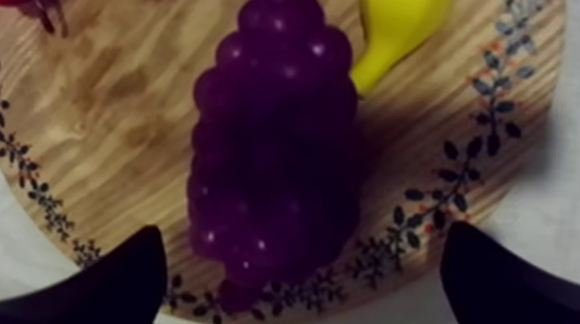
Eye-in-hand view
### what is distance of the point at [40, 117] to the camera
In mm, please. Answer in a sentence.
The range from the camera to the point at [40, 117] is 211 millimetres.

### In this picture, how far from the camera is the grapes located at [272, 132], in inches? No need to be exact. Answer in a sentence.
The camera sees the grapes located at [272, 132] at a depth of 5 inches.

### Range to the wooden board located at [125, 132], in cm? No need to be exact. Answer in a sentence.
The range from the camera to the wooden board located at [125, 132] is 20 centimetres.

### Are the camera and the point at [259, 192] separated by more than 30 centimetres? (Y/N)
N

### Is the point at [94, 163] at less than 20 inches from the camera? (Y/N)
Y

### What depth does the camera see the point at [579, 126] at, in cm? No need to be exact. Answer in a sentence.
Looking through the camera, the point at [579, 126] is about 16 centimetres away.

